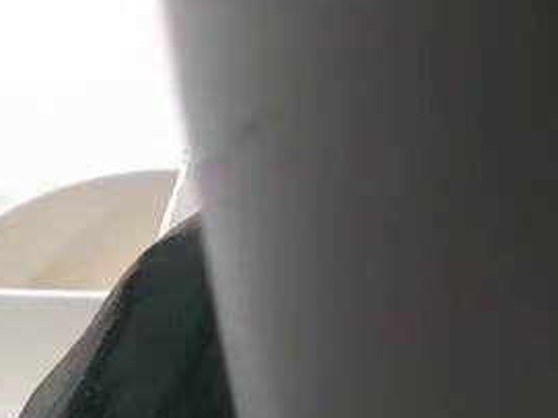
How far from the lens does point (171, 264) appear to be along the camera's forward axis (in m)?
0.07

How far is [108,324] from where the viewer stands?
2.77 inches

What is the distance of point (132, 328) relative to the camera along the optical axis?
0.221 ft

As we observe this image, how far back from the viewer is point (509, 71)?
5.0 cm

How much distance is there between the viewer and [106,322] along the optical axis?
71mm

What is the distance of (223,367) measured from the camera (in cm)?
6.6

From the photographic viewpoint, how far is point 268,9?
57 mm

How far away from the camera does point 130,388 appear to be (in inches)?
2.49
